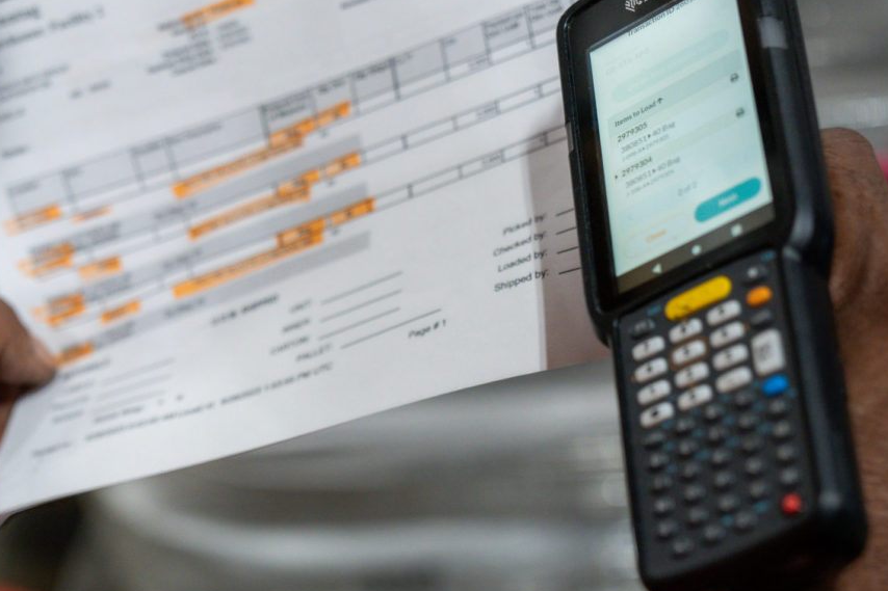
Measured from the camera, the handheld barcode scanner @ <712, 266> is 493mm away.
By my estimate, the scanner keypad @ <717, 414> is 472mm from the camera.
From the viewpoint, the surface at <128, 44> is farther than the surface at <761, 492> by approximately 158mm.
